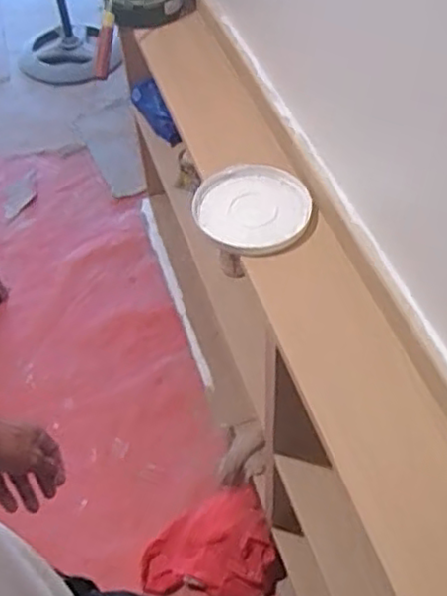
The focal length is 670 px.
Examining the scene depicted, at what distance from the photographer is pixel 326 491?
106.5 cm

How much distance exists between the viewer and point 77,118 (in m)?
2.43

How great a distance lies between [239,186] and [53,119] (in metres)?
1.61

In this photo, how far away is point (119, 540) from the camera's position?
4.975 ft

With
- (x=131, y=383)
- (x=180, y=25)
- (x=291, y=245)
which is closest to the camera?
(x=291, y=245)

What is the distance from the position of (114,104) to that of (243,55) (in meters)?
1.38

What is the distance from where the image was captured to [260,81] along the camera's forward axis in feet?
3.76

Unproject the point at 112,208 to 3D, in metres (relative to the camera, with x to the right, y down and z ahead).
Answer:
(-0.348, -0.285, 2.141)

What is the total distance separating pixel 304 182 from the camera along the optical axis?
100.9 centimetres

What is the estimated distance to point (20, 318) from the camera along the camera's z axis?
74.12 inches

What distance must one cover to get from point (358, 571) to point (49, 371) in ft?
3.40

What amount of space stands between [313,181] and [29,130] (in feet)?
5.43

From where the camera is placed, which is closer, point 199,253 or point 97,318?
point 199,253

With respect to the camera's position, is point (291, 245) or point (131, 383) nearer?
point (291, 245)

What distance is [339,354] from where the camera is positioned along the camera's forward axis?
2.821 feet

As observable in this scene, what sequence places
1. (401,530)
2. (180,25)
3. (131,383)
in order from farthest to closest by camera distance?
1. (131,383)
2. (180,25)
3. (401,530)

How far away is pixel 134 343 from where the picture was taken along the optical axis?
181.6cm

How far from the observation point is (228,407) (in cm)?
154.9

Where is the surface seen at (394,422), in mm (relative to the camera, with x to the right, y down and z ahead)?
(202, 147, 788)

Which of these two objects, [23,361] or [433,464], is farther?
[23,361]

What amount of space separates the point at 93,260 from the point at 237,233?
45.28 inches

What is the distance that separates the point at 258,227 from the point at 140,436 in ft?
2.81

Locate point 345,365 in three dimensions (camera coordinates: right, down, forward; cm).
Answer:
(15.6, 8.6, 84.9)
